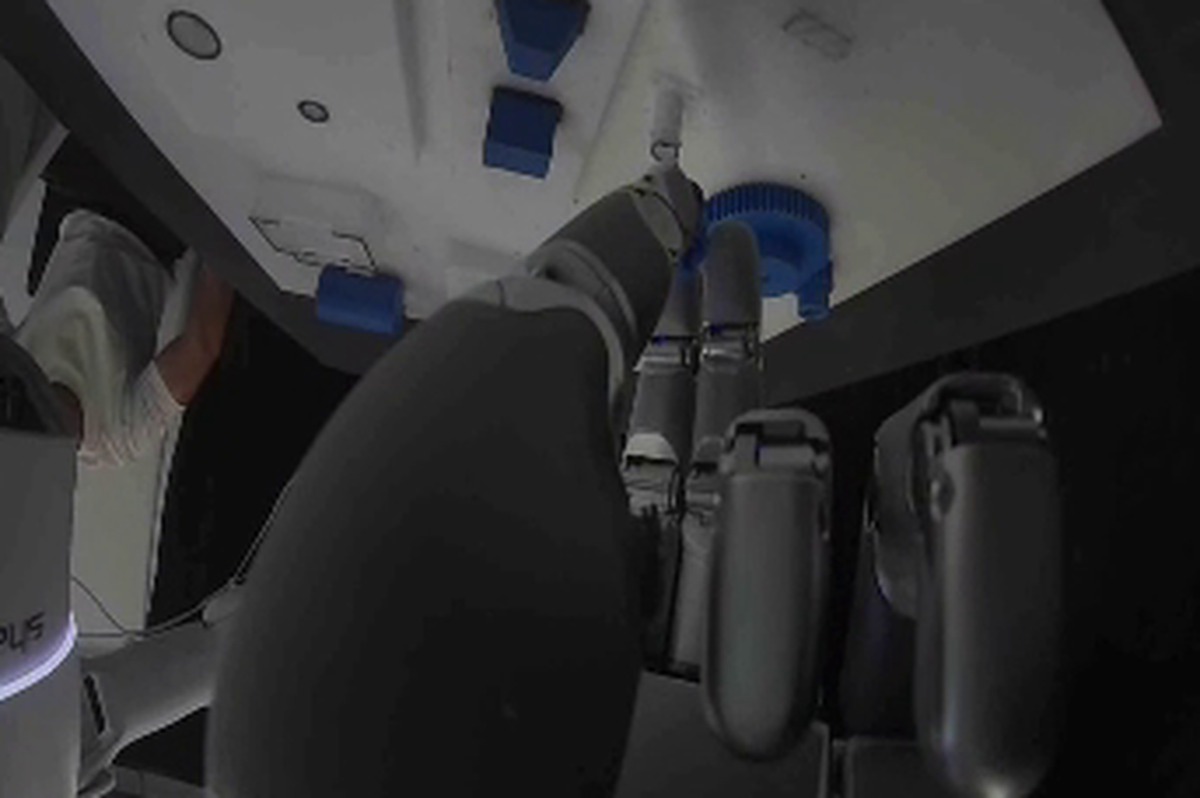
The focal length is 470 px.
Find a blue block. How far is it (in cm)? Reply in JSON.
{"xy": [519, 124], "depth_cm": 13.2}
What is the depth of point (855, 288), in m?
0.206
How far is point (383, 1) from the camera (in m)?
0.106
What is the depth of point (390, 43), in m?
0.120
